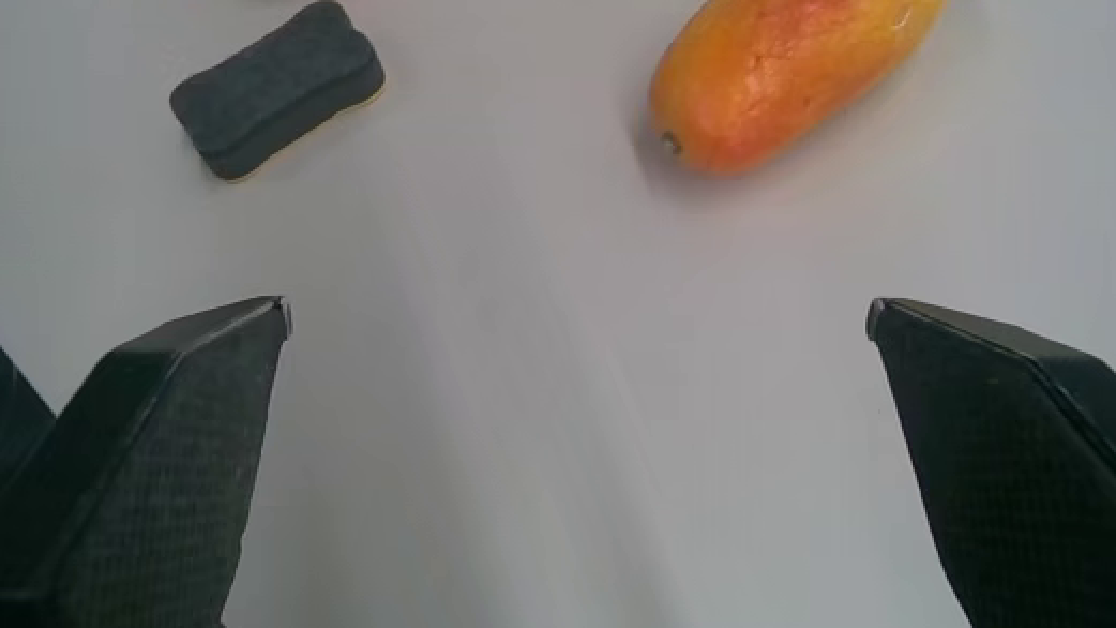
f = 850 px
Measured across, the small black block at pixel 313,67 comes to 4 centimetres.
The estimated depth of the small black block at pixel 313,67 from the camera is 30 centimetres.
In the real scene, the mango-like fruit at pixel 819,24 and the small black block at pixel 313,67 are separated by 17 centimetres, point to point.
The estimated length of the small black block at pixel 313,67 is 7 centimetres.
